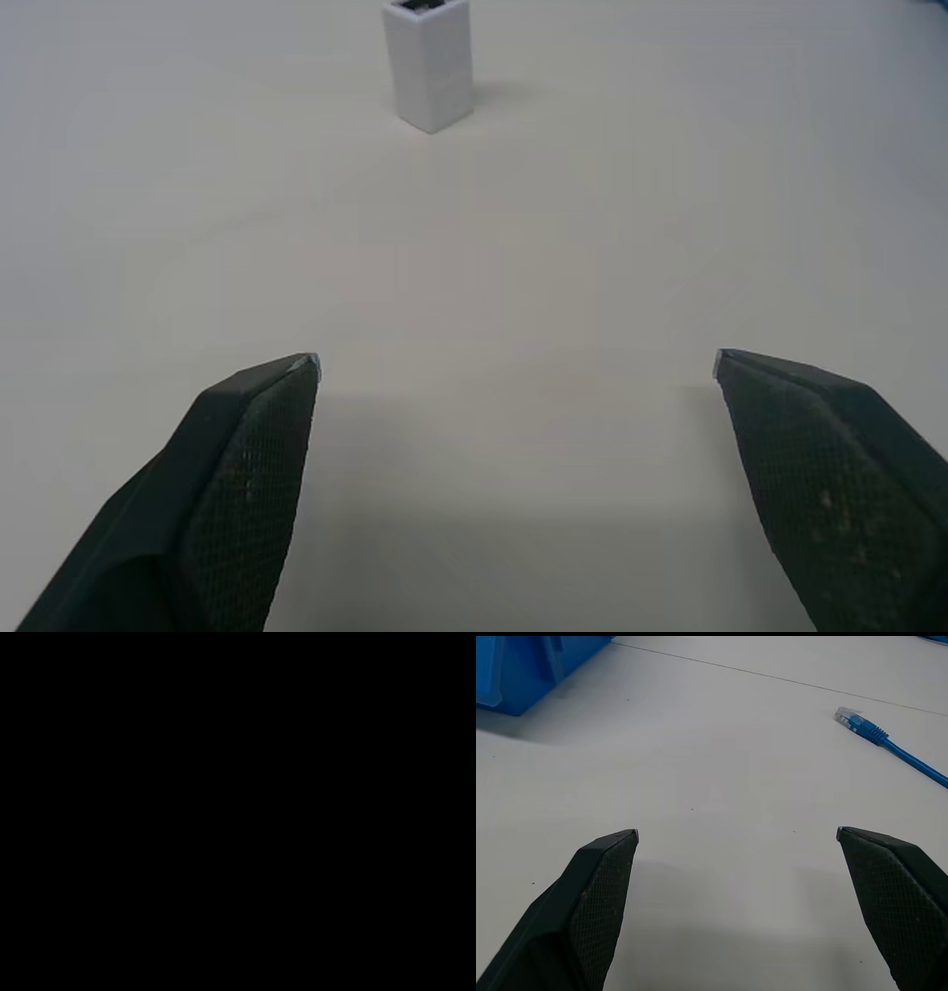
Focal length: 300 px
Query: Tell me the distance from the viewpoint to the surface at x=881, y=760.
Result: Roughly 20.3 centimeters
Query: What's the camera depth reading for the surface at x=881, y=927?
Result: Roughly 7.8 centimeters
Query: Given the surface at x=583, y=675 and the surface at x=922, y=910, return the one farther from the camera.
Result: The surface at x=583, y=675
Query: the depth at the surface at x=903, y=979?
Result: Roughly 6.9 centimeters
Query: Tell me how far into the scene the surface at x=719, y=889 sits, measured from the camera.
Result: Roughly 11.9 centimeters
